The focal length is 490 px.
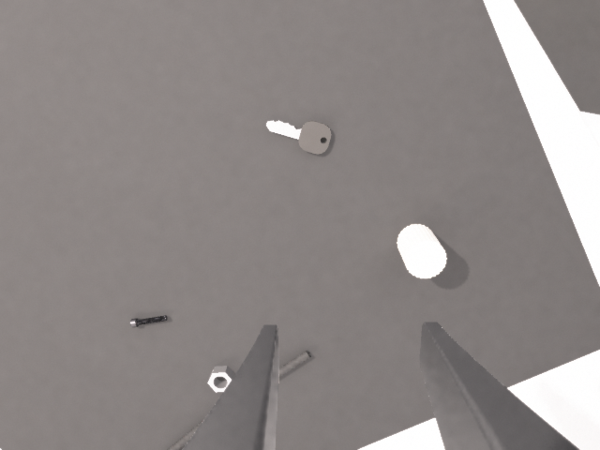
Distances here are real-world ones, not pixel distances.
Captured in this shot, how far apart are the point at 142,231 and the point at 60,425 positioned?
178 millimetres

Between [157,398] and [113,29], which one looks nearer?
[113,29]

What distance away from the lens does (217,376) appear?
347 millimetres

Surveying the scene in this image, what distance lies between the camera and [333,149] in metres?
0.302

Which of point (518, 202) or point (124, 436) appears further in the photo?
point (124, 436)

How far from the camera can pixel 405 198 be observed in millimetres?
310

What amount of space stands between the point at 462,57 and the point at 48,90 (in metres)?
0.247

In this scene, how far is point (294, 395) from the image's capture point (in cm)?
36.0

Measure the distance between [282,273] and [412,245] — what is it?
91mm

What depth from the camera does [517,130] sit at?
295 millimetres

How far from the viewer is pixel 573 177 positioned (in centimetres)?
30.4

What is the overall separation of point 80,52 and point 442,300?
27.7cm

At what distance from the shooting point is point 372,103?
11.51 inches

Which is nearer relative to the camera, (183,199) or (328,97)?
(328,97)

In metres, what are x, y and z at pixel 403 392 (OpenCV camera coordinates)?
(0.076, 0.122, 0.356)

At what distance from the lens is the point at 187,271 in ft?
1.087

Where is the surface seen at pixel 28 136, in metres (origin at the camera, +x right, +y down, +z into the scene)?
(-0.170, -0.055, 0.305)
